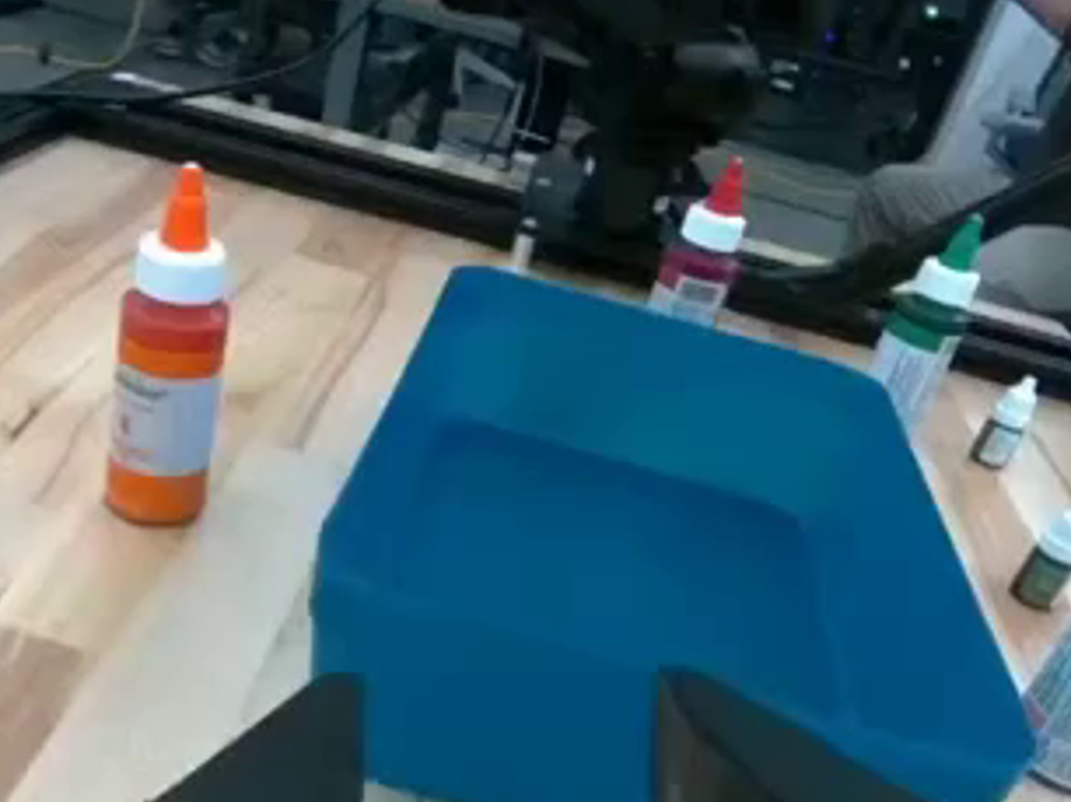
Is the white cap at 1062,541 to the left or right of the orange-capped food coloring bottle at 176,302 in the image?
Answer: Right
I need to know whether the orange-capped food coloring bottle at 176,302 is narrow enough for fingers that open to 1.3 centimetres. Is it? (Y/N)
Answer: N
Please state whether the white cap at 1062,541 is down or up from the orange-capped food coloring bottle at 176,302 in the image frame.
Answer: Down
